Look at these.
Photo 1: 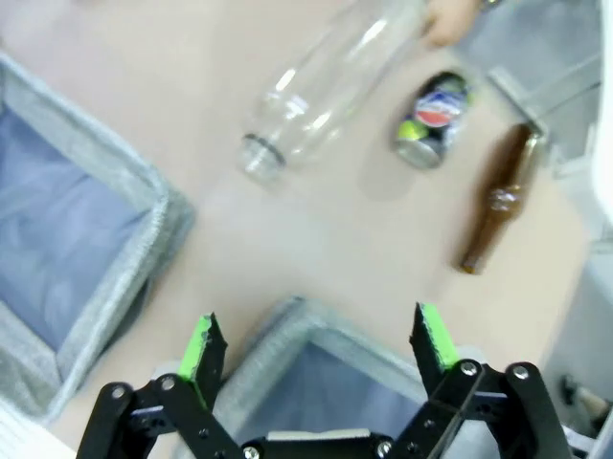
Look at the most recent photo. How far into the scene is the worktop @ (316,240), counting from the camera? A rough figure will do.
32 centimetres
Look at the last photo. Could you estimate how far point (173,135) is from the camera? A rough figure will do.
30 centimetres
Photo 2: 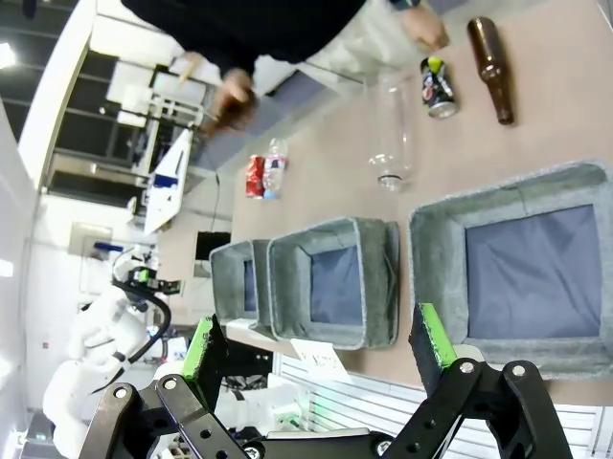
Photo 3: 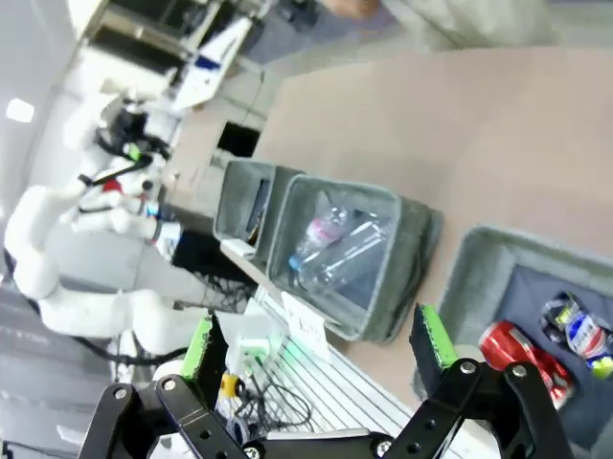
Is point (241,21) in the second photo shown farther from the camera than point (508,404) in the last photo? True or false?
True
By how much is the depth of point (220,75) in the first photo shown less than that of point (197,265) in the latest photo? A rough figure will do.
153 centimetres
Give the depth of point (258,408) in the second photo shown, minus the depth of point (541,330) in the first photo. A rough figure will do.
54 centimetres
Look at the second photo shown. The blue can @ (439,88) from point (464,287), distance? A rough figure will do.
32 centimetres
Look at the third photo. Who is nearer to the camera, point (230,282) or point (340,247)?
Point (340,247)
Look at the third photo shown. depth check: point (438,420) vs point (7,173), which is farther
Point (7,173)
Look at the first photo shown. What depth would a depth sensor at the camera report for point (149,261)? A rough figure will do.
22 centimetres
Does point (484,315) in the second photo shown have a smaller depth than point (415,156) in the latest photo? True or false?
True
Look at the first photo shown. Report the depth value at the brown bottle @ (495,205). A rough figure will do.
33 centimetres
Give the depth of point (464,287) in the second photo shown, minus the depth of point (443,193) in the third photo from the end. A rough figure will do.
12 centimetres
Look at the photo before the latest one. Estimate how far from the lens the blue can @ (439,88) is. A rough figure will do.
51 centimetres
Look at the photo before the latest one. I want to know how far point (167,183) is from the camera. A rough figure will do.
219 centimetres
